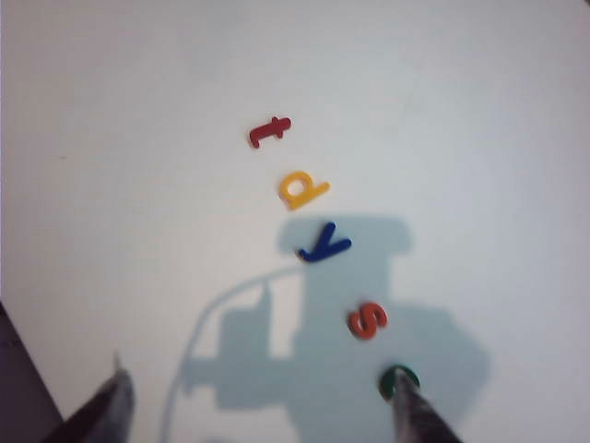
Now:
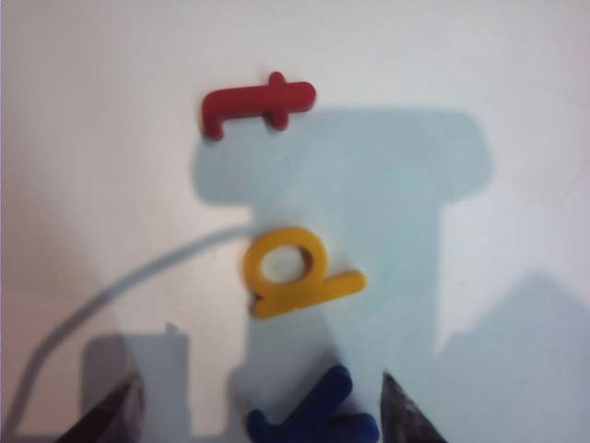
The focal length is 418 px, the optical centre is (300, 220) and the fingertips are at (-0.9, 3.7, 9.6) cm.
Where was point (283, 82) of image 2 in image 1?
[277, 120]
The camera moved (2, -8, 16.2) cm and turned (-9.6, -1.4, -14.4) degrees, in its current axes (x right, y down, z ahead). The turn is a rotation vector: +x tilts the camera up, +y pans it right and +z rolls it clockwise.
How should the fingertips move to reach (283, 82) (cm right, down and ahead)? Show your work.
Match in image 1: (277, 120)
Lens distortion: small
Corrected for the turn = (277, 120) rotated by (9.6, 1.4, 14.4) degrees = (322, 41)
Shift in y = 41 - 82 = -41 px
Pixels from centre = 41 - 220 = -179 px
Depth = (focal length * move down - pixels from centre * move ahead) / shift = (418 * (-8) - (-179) * 16.2) / (-41) = (-3344 - (-2899.8)) / (-41) = -444.2 / (-41) = 10.8 cm
Right of the camera = (x - centre x) * depth / focal length = (283 - 300) * 10.8 / 418 = -0.4 cm
Down from the camera = (y - centre y) * depth / focal length = (82 - 220) * 10.8 / 418 = -3.6 cm
Offset = (right, down, depth) - fingertips = (-0.4, -3.6, 10.8) - (-0.9, 3.7, 9.6) = (0.5, -7.3, 1.2) cm
Between the fingers? no
